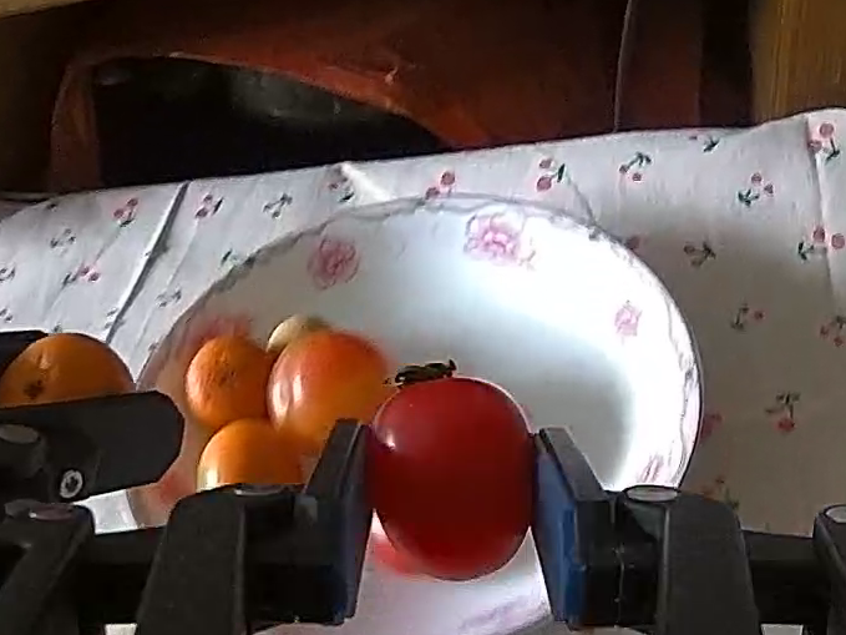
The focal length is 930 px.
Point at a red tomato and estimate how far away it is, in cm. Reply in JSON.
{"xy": [451, 443], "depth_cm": 13.6}
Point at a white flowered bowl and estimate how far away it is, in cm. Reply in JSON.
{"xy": [528, 297], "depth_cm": 32.7}
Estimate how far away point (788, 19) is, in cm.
34.0
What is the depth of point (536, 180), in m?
0.375
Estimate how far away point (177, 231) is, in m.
0.414
